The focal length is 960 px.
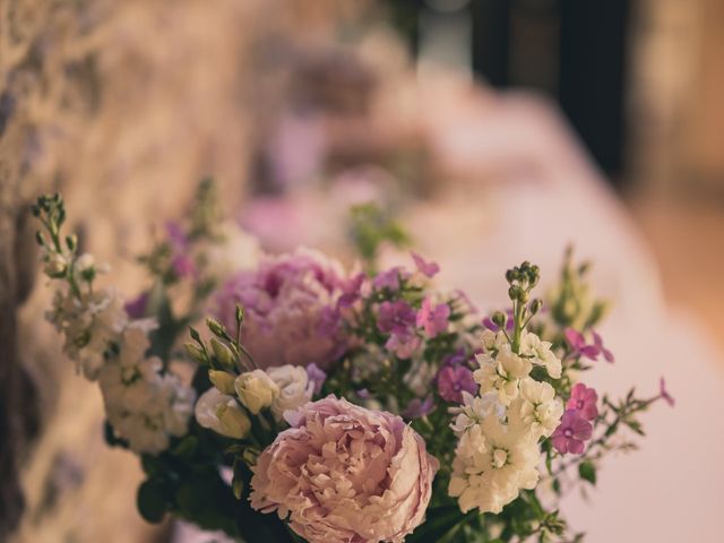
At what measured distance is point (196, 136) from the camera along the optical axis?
6.68ft

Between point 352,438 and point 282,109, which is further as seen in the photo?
point 282,109

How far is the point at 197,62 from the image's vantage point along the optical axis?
2088 millimetres

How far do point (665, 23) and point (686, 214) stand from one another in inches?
52.5

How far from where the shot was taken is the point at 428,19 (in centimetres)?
673

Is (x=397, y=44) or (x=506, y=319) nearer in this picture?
(x=506, y=319)

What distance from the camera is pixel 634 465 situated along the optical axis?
1.36 m

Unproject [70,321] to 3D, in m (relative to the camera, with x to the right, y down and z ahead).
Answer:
(-0.24, 0.04, 0.78)

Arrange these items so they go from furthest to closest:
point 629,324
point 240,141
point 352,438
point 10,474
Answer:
point 240,141
point 629,324
point 10,474
point 352,438

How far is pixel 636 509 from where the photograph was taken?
1.28 meters

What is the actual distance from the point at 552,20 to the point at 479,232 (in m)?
4.78

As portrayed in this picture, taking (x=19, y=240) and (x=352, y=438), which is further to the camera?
(x=19, y=240)

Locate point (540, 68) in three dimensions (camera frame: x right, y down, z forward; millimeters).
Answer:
(1267, -1444, 6844)

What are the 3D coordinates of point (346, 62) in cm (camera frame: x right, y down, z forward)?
(-5, -73, 336)

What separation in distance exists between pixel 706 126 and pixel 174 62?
18.3ft

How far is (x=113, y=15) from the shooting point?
4.39 ft

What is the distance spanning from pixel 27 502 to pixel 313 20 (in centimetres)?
399

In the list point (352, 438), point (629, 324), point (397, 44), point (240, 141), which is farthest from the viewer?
point (397, 44)

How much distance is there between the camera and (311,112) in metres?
3.41

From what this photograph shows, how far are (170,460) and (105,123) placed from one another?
60 cm

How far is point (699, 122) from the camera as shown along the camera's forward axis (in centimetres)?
666

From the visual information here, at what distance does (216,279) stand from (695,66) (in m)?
6.22

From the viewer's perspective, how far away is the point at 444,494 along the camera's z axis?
74cm
